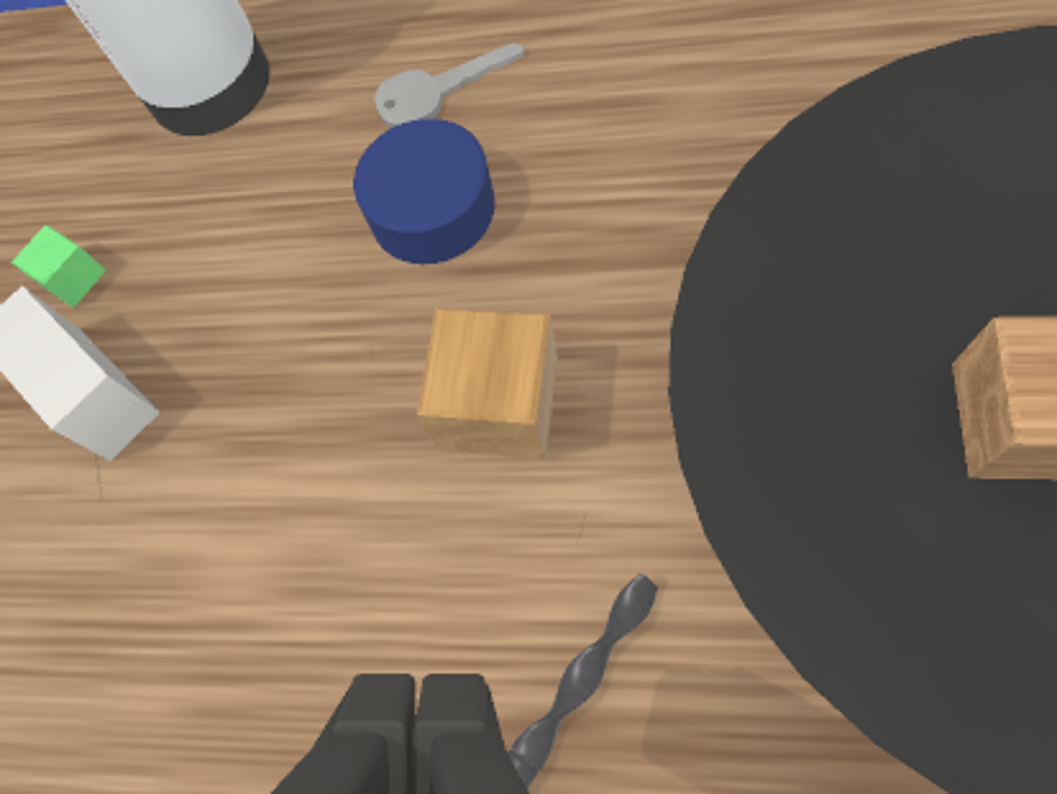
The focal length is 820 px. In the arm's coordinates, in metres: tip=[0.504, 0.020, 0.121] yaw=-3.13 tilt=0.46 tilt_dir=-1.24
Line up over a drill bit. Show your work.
Drill bit: pixel (546, 728)
Going straight down, the gripper lands at: (492, 736)
Gap right in the image ~ 0.014 m
Gap up in the image ~ 0.002 m
Image right, in the arm's axes = (cos(yaw), sin(yaw)) = (cos(-3.13), sin(-3.13)) = (-1.000, -0.012)
Image up, in the arm's axes = (-sin(yaw), cos(yaw)) = (0.012, -1.000)
Move = gap right * image right + gap up * image up = 0.014 * (-1.000, -0.012) + 0.002 * (0.012, -1.000) = (-0.014, -0.002) m
New position = tip + move = (0.504, 0.020) + (-0.014, -0.002) = (0.490, 0.018) m
Distance to move = sqrt((-0.014)**2 + (-0.002)**2) = 0.014 m
Lined up before moving (within 0.02 m)? 0.014 < 0.02, so yes
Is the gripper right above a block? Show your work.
Block: pixel (490, 382)
Going straight down, the gripper lands at: (492, 736)
Gap right in the image ~ 0.005 m
Gap up in the image ~ 0.085 m
Image right, in the arm's axes = (cos(yaw), sin(yaw)) = (cos(-3.13), sin(-3.13)) = (-1.000, -0.012)
Image up, in the arm's axes = (-sin(yaw), cos(yaw)) = (0.012, -1.000)
Move = gap right * image right + gap up * image up = 0.005 * (-1.000, -0.012) + 0.085 * (0.012, -1.000) = (-0.004, -0.085) m
New position = tip + move = (0.504, 0.020) + (-0.004, -0.085) = (0.500, -0.065) m
Distance to move = sqrt((-0.004)**2 + (-0.085)**2) = 0.085 m
Lined up (within 0.02 m)? 0.085 >= 0.02, so no
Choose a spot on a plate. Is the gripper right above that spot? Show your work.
Plate: pixel (1009, 592)
Going straight down, the gripper lands at: (492, 736)
Gap right in the image ~ 0.127 m
Gap up in the image ~ 0.032 m
Image right, in the arm's axes = (cos(yaw), sin(yaw)) = (cos(-3.13), sin(-3.13)) = (-1.000, -0.012)
Image up, in the arm's axes = (-sin(yaw), cos(yaw)) = (0.012, -1.000)
Move = gap right * image right + gap up * image up = 0.127 * (-1.000, -0.012) + 0.032 * (0.012, -1.000) = (-0.127, -0.034) m
New position = tip + move = (0.504, 0.020) + (-0.127, -0.034) = (0.377, -0.014) m
Distance to move = sqrt((-0.127)**2 + (-0.034)**2) = 0.131 m
Lined up (within 0.02 m)? 0.131 >= 0.02, so no
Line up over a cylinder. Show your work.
Cylinder: pixel (426, 190)
Going straight down, the gripper lands at: (492, 736)
Gap right in the image ~ -0.015 m
Gap up in the image ~ 0.155 m
Image right, in the arm's axes = (cos(yaw), sin(yaw)) = (cos(-3.13), sin(-3.13)) = (-1.000, -0.012)
Image up, in the arm's axes = (-sin(yaw), cos(yaw)) = (0.012, -1.000)
Move = gap right * image right + gap up * image up = -0.015 * (-1.000, -0.012) + 0.155 * (0.012, -1.000) = (0.017, -0.155) m
New position = tip + move = (0.504, 0.020) + (0.017, -0.155) = (0.521, -0.135) m
Distance to move = sqrt(0.017**2 + (-0.155)**2) = 0.156 m
Lined up before moving (within 0.02 m)? 0.156 >= 0.02, so no
